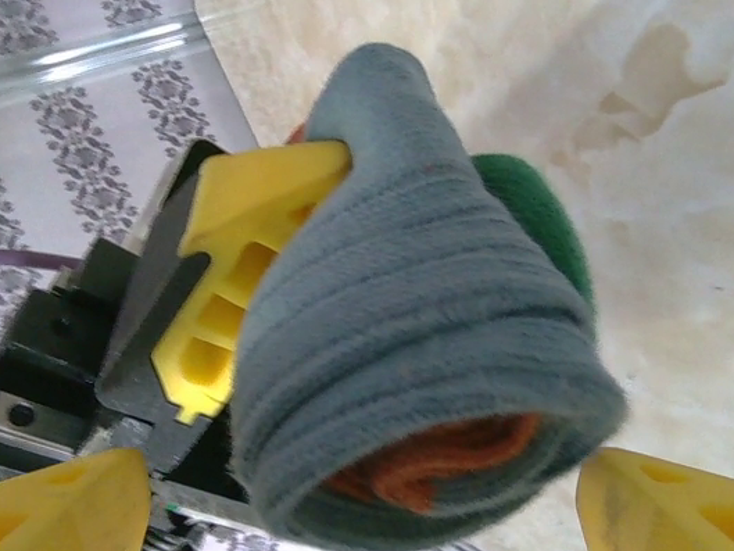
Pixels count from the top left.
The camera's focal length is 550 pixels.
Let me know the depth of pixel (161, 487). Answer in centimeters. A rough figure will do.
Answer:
Pixel (161, 487) sits about 13 cm away.
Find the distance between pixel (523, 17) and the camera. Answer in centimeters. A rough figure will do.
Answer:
Pixel (523, 17) sits about 21 cm away.
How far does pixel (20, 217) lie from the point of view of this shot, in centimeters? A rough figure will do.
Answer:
67 cm from the camera.
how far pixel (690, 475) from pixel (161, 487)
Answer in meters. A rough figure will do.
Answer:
It's about 0.11 m.
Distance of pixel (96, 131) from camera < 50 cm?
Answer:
No
